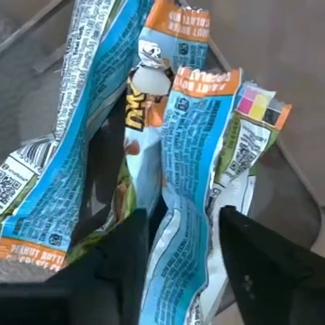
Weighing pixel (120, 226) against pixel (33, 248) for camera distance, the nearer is pixel (120, 226).
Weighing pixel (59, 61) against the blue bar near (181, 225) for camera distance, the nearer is the blue bar near (181, 225).
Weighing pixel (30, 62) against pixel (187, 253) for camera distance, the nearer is pixel (187, 253).
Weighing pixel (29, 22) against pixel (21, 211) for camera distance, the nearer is pixel (21, 211).
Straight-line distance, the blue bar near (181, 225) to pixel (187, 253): one centimetre.
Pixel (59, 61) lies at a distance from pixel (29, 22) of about two centimetres.
